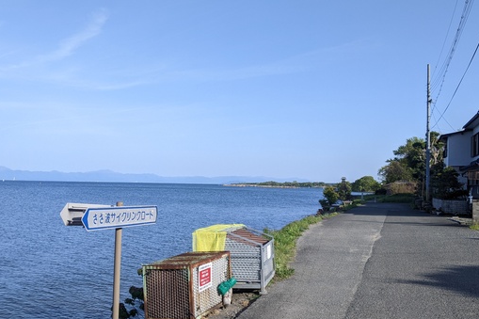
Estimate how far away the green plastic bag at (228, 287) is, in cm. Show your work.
Edges: (218, 292), (235, 278)
Real span ≈ 36.2 cm
Span in the image = √((235 - 218)² + (292 - 278)²) = 22 px
Focal length ≈ 520 px
Depth = focal length × real span / span in the image = 520 × 36.2 / 22 = 855.6 cm
